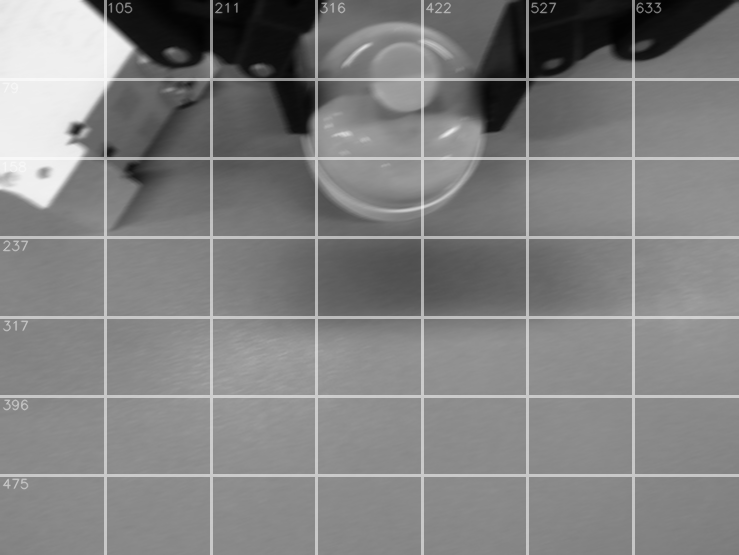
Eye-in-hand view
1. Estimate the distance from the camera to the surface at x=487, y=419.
It's about 6.2 inches away.
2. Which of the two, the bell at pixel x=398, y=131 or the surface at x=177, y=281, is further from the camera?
Farther: the surface at x=177, y=281
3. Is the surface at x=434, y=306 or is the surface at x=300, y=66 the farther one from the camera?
The surface at x=434, y=306 lies farther out.
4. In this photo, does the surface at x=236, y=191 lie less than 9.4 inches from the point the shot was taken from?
yes
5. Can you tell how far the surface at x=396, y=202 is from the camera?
About 5.8 inches.
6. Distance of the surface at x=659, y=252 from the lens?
That's 6.6 inches.
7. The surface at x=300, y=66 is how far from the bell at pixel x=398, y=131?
approx 1.4 inches
